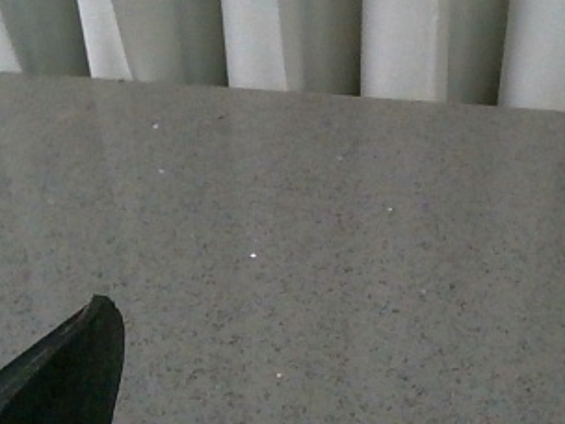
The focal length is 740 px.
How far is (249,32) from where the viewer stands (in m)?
0.66

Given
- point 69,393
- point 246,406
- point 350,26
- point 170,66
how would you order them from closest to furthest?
point 69,393 < point 246,406 < point 350,26 < point 170,66

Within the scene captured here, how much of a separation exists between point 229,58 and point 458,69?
21.2 cm

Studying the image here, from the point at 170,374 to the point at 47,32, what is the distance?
449 mm

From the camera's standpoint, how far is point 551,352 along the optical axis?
0.41 metres

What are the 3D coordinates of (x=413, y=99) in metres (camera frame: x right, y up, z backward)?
(0.122, 0.104, -0.677)

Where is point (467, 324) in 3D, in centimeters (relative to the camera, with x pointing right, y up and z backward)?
(10.9, -6.6, -43.2)

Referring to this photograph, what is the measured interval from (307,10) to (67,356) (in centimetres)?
60.5

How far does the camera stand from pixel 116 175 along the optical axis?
1.921 feet

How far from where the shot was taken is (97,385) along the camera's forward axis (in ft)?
0.31

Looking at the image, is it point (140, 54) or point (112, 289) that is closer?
point (112, 289)

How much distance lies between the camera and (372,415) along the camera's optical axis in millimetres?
382

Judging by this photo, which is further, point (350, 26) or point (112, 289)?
point (350, 26)

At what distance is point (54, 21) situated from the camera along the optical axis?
72.7 cm

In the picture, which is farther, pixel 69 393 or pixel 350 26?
pixel 350 26

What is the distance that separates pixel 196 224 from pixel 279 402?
173 millimetres

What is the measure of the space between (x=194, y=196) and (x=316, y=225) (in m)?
0.10

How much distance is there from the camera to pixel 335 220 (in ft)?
1.72

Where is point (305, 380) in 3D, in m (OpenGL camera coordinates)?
(0.013, -0.090, -0.403)

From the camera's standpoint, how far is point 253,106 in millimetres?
678

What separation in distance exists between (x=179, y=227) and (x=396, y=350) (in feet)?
0.60

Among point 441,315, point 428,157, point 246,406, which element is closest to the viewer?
point 246,406

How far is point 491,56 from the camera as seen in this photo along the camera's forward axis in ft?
2.20
